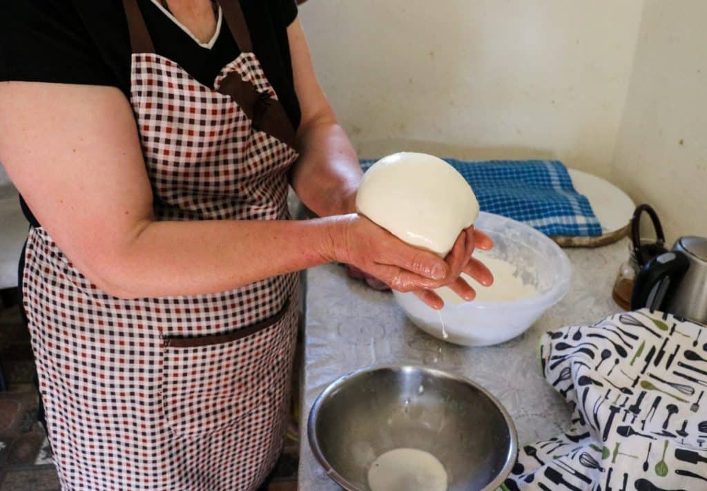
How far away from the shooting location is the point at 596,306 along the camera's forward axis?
1.29m

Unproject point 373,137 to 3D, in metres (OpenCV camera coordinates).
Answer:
(0.06, -0.34, 1.97)

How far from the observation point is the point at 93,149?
69cm

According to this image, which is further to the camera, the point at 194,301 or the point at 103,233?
the point at 194,301

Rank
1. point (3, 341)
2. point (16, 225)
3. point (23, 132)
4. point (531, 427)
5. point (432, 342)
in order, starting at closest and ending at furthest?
1. point (23, 132)
2. point (531, 427)
3. point (432, 342)
4. point (16, 225)
5. point (3, 341)

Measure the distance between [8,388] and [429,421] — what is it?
176cm

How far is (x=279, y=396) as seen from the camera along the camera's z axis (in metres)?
1.11

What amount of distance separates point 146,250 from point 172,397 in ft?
0.99

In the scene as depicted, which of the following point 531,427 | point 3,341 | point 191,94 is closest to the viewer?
point 191,94

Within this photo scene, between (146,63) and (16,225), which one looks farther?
(16,225)

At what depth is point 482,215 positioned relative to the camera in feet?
4.40

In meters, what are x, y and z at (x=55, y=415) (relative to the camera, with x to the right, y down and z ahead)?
(-0.47, 0.27, 0.98)

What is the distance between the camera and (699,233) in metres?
1.41

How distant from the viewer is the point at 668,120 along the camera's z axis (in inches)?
61.2

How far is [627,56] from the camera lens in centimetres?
179

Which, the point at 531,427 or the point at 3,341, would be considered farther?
the point at 3,341

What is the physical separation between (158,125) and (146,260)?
177mm

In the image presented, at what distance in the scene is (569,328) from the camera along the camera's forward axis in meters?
1.04

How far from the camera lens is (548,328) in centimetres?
122

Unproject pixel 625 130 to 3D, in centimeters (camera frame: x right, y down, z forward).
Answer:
(79, -33, 183)

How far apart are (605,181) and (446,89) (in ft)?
1.74

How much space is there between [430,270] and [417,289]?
0.08 meters

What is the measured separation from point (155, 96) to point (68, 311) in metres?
0.33
